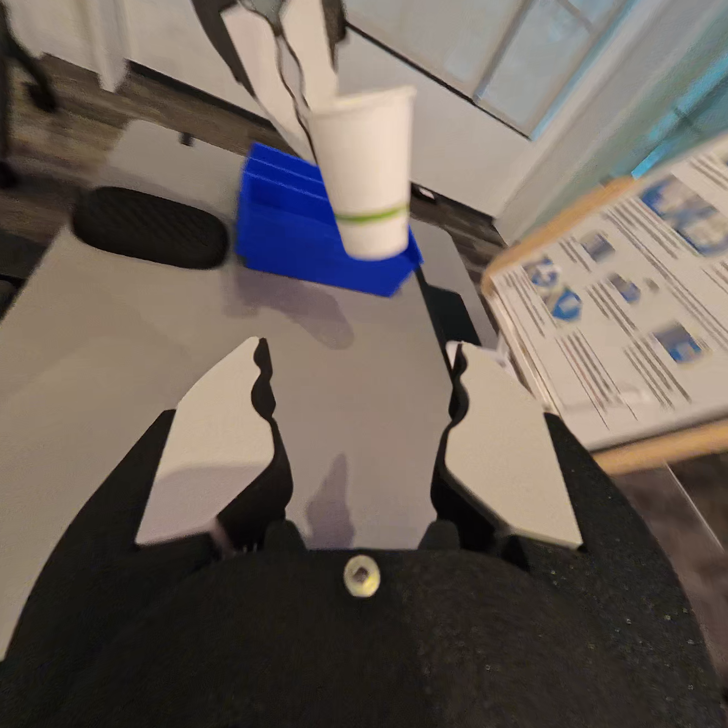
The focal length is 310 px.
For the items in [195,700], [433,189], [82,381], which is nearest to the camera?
[195,700]

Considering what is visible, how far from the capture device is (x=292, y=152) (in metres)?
2.365

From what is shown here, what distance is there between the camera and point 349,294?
557 mm

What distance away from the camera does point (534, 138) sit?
2785 mm

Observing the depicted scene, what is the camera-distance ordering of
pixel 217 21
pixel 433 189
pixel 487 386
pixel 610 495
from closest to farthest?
pixel 610 495 → pixel 487 386 → pixel 217 21 → pixel 433 189

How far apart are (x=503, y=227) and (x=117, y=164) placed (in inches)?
140.14

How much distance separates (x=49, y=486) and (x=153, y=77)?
9.865ft

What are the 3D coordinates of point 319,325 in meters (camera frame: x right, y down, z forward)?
(-0.071, -0.061, 0.485)

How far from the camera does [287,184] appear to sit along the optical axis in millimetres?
571

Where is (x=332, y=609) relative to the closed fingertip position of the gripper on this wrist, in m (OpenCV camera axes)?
(-0.004, 0.046, -0.098)

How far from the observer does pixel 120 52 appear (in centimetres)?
189.0

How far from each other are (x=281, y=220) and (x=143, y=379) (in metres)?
0.397

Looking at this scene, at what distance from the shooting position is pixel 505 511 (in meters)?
0.062

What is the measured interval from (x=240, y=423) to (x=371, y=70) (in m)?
3.053

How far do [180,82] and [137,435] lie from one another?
292.7 centimetres

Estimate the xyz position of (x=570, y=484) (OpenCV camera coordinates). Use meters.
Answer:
(0.046, 0.027, 0.068)

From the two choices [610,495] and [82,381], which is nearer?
[610,495]

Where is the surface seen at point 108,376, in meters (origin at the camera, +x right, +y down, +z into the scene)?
(-0.271, 0.013, 0.324)

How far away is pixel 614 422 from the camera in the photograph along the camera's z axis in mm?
335

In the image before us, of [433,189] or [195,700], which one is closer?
[195,700]

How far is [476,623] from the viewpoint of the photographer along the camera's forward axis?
0.044m

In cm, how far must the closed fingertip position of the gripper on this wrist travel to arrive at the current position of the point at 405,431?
32.4

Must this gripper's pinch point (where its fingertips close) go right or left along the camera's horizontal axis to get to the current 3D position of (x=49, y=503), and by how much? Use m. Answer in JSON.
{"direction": "left", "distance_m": 0.261}

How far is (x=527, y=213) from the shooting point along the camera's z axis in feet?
9.979

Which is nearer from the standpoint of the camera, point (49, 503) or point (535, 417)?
point (535, 417)

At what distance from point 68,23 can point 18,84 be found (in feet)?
1.751

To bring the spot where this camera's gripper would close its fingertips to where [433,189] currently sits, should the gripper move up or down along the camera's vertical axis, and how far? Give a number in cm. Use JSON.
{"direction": "up", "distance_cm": 172.7}
